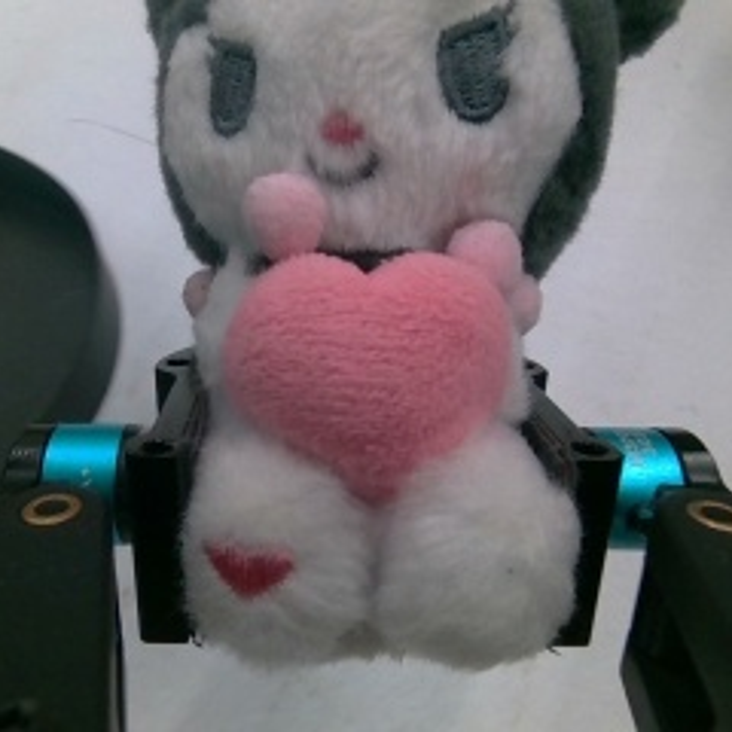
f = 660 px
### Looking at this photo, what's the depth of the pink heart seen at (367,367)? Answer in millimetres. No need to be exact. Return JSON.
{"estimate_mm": 52}

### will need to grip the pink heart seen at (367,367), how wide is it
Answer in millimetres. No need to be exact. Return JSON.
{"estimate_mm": 21}

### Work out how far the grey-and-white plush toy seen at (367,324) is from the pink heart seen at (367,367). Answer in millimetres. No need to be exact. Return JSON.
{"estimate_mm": 4}

